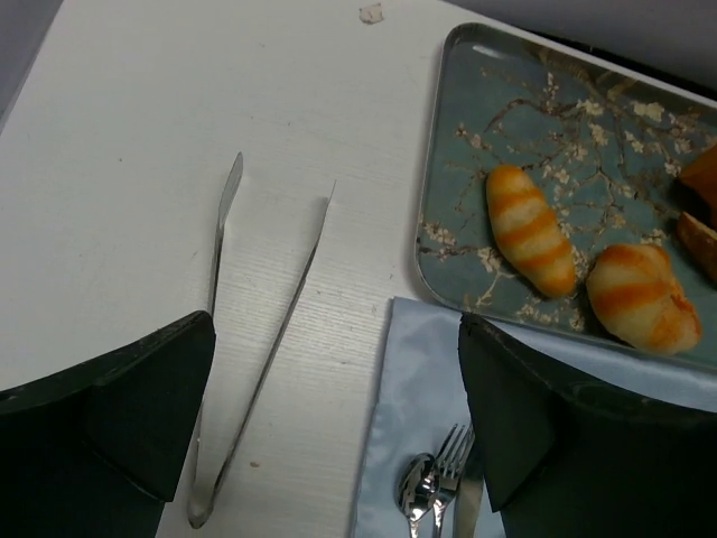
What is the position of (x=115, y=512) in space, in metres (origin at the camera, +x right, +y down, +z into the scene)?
(-0.048, 0.049, 0.089)

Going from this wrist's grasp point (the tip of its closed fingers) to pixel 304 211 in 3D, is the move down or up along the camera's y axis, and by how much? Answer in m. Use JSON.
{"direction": "up", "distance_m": 0.071}

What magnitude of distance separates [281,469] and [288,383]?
0.06 m

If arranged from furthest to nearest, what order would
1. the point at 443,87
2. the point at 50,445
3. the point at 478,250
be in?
the point at 443,87 → the point at 478,250 → the point at 50,445

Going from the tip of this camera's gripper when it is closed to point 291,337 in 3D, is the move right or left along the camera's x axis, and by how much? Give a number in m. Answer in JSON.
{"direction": "left", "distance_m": 0.041}

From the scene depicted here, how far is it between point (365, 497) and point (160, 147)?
1.071 ft

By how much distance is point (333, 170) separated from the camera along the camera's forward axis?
1.308ft

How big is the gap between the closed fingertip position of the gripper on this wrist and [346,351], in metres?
0.22

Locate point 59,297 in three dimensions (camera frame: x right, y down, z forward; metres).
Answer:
(-0.216, 0.018, 0.324)

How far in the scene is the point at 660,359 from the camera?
41.5 cm

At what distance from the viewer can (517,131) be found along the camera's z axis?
0.45 meters

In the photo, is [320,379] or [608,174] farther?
[608,174]

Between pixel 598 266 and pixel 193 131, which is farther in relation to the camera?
pixel 598 266

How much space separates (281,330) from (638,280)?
0.31 m

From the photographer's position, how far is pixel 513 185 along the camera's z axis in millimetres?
395

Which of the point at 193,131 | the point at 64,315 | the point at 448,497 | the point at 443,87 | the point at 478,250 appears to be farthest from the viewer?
the point at 443,87

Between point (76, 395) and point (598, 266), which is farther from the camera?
point (598, 266)

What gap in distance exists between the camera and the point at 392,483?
1.104 feet

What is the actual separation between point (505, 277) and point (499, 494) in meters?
0.32

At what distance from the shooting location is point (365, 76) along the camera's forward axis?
1.414ft

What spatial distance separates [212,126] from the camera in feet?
1.26

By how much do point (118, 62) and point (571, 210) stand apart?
0.45m

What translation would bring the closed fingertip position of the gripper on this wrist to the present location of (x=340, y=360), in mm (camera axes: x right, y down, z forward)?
(-3, 54, 209)

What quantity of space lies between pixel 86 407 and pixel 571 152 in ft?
1.63

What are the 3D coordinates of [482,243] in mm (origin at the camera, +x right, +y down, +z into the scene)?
(123, -27, 410)

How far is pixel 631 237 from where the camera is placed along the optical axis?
1.472 feet

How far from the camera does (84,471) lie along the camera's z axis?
0.258 ft
